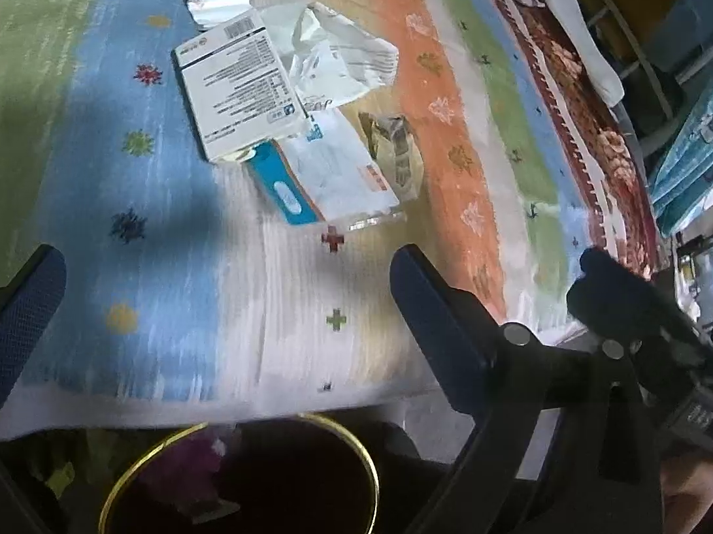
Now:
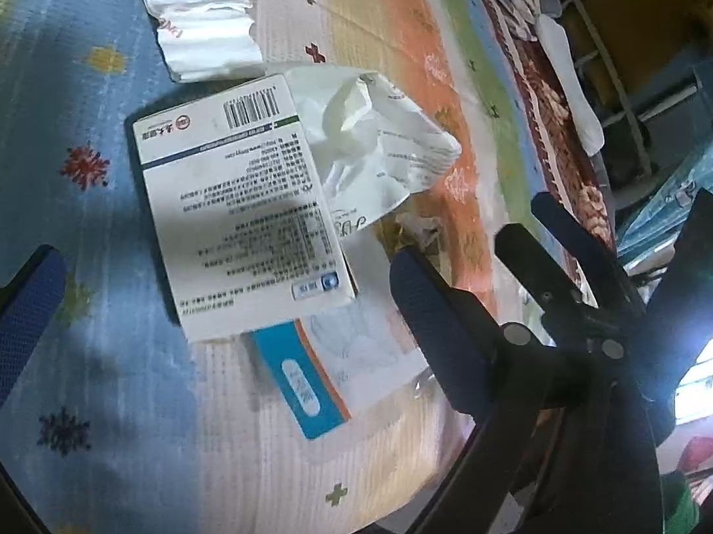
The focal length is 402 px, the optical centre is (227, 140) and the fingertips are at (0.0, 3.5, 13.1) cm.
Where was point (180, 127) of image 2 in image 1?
[201, 44]
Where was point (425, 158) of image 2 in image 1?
[374, 62]
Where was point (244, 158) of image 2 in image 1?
[236, 53]
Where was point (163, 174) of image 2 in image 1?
[193, 70]
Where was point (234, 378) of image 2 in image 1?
[245, 199]
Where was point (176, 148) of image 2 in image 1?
[199, 55]
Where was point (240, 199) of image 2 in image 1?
[235, 74]
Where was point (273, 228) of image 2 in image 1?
[254, 85]
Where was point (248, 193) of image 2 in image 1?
[239, 70]
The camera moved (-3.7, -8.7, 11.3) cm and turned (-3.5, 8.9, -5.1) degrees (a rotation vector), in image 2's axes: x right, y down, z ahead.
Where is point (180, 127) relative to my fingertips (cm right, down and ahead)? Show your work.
Same point in image 1: (201, 44)
Lens distortion: small
Corrected for the turn = (201, 44) rotated by (3.5, -8.9, 5.1) degrees = (146, 10)
Shift in y = 10 - 127 = -117 px
Pixels from centre = 10 - 140 = -130 px
Depth = (focal length × move down - pixels from centre × move ahead) / shift = (402 × (-8.7) - (-130) × 11.3) / (-117) = (-3497.4 - (-1469)) / (-117) = -2028.4 / (-117) = 17.3 cm
Right of the camera = (x - centre x) × depth / focal length = (180 - 227) × 17.3 / 402 = -2.0 cm
Down from the camera = (y - centre y) × depth / focal length = (127 - 140) × 17.3 / 402 = -0.6 cm
From the fingertips = (right, down, depth) - fingertips = (-2.0, -0.6, 17.3) - (0.0, 3.5, 13.1) = (-2.0, -4.1, 4.2) cm
Between the fingers? no
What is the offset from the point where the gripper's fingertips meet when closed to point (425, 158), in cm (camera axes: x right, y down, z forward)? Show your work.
Same point in image 1: (374, 62)
Lens distortion: large, but it mostly cancels out here
Corrected for the turn = (374, 62) rotated by (3.5, -8.9, 5.1) degrees = (315, 51)
Shift in x = 315 - 425 = -110 px
Pixels from centre = 315 - 227 = 88 px
Depth = (focal length × move right - pixels from centre × move ahead) / shift = (402 × (-3.7) - 88 × 11.3) / (-110) = (-1487.4 - 994.4) / (-110) = -2481.8 / (-110) = 22.6 cm
Right of the camera ≈ 12.3 cm
Down from the camera ≈ 1.2 cm
From the fingertips = (right, down, depth) - fingertips = (12.3, 1.2, 22.6) - (0.0, 3.5, 13.1) = (12.3, -2.3, 9.5) cm
Between the fingers? no
